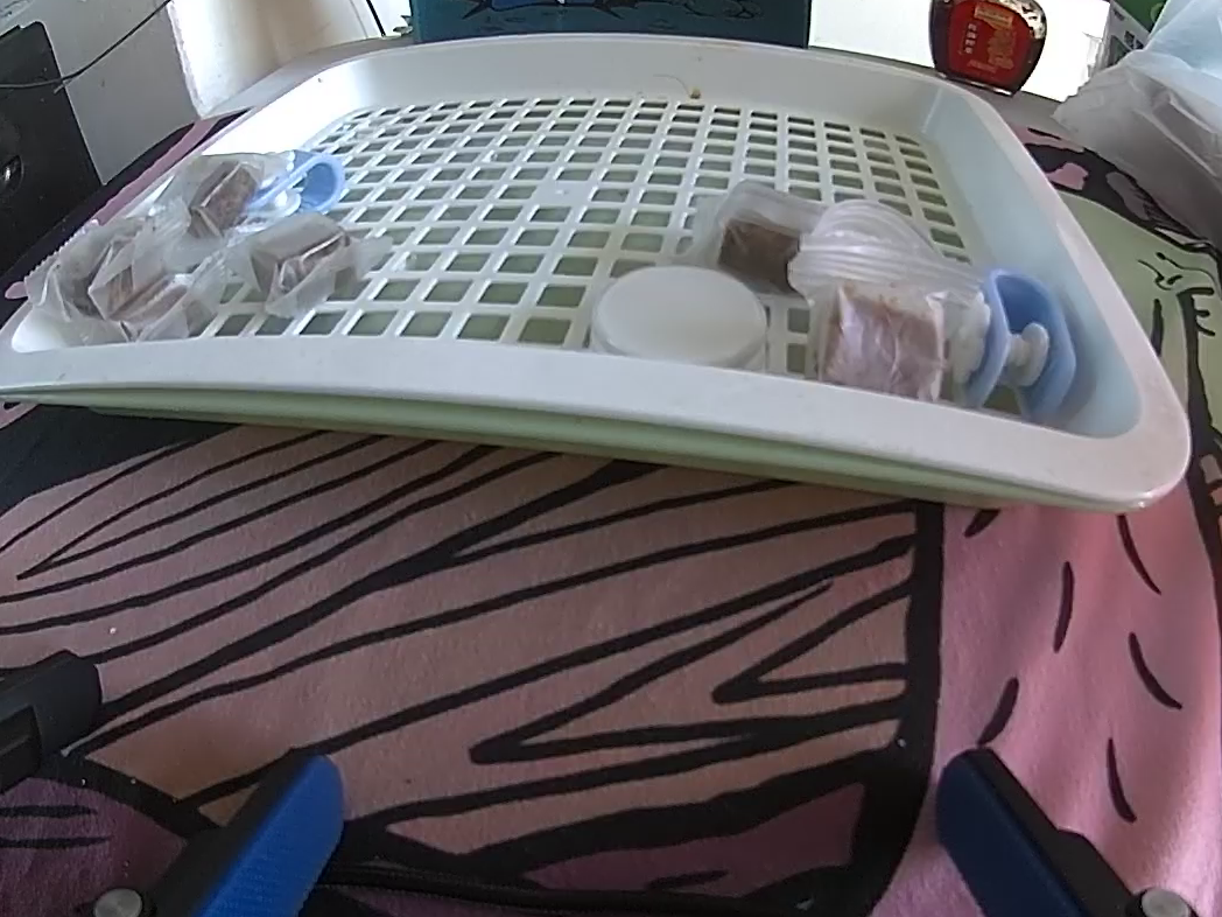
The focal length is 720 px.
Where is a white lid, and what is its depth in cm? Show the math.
Position in the image: (690, 315)
Opposite edges: (598, 305), (767, 323)
Size in pixels = √((767 - 598)² + (323 - 305)²) = 170 px
Real size ≈ 3.7 cm
Depth = focal length × real size / size in pixels = 720 × 3.7 / 170 = 15.7 cm
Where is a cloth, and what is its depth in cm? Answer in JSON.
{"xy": [554, 667], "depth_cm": 12.7}
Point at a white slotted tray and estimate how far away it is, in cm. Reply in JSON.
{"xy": [521, 173], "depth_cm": 22.6}
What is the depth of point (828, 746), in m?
0.117
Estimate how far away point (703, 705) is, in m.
0.122
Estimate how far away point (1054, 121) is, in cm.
30.9
